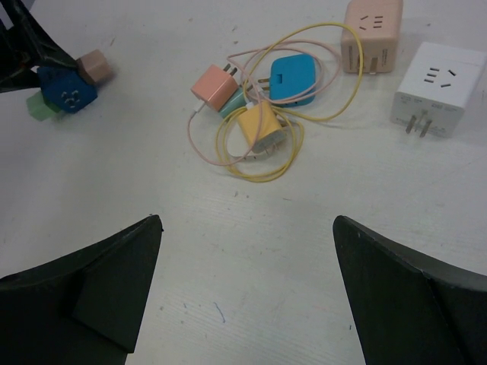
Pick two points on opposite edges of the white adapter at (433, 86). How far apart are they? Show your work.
Actual size ≈ 5.6 cm
Edges: (406, 73), (467, 103)
Size in the image = sqrt((467 - 406)^2 + (103 - 73)^2) = 68 px
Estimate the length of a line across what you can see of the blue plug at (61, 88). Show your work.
Actual size ≈ 6.3 cm
Edges: (51, 102), (76, 72)
Size in the image = sqrt((76 - 51)^2 + (102 - 72)^2) = 39 px
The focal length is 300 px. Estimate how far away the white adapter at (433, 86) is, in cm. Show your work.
Distance from the camera = focal length * actual size / size in the image = 300 * 5.6 / 68 = 24.7 cm
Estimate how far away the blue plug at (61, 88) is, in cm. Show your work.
Distance from the camera = focal length * actual size / size in the image = 300 * 6.3 / 39 = 48.5 cm
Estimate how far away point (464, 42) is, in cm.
32.5
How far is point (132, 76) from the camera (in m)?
0.49
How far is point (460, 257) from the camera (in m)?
0.27
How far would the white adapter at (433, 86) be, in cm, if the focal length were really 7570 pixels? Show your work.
Distance from the camera = focal length * actual size / size in the image = 7570 * 5.6 / 68 = 623.4 cm
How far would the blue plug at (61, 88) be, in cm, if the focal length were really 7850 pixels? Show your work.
Distance from the camera = focal length * actual size / size in the image = 7850 * 6.3 / 39 = 1268.1 cm
